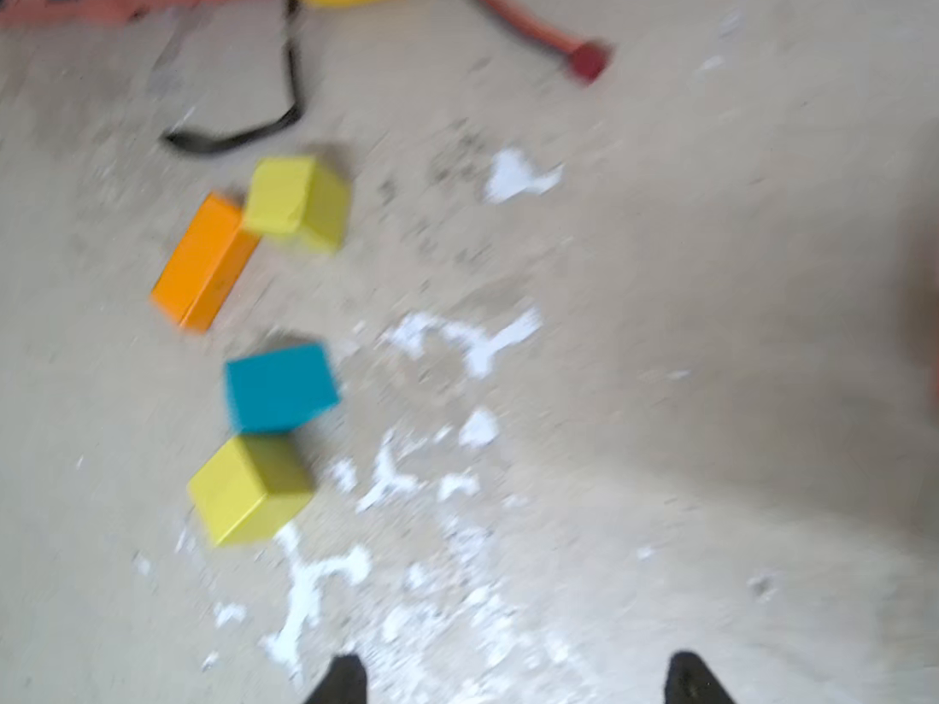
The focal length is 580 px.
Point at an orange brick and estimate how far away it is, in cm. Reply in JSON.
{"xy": [214, 250], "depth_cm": 26.7}
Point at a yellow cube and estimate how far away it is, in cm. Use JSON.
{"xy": [254, 485], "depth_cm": 22.2}
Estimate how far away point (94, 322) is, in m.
0.31
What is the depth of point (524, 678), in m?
0.21
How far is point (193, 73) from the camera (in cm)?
31.2
